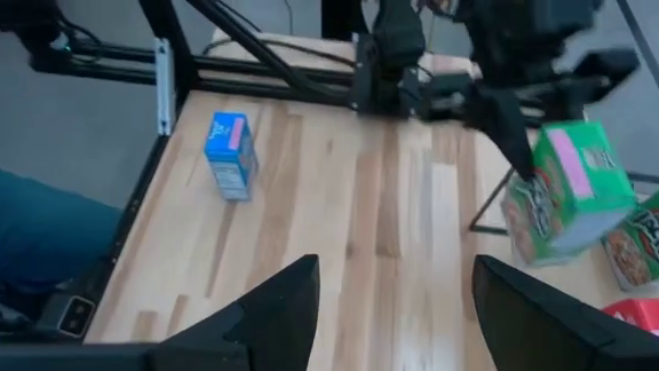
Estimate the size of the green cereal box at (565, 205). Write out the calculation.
Actual size ≈ 8.8 cm
Opposite edges: (535, 145), (587, 246)
Apparent size = sqrt((587 - 535)^2 + (246 - 145)^2) = 114 px
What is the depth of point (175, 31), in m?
0.588
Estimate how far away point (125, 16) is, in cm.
195.8
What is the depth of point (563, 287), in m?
0.398
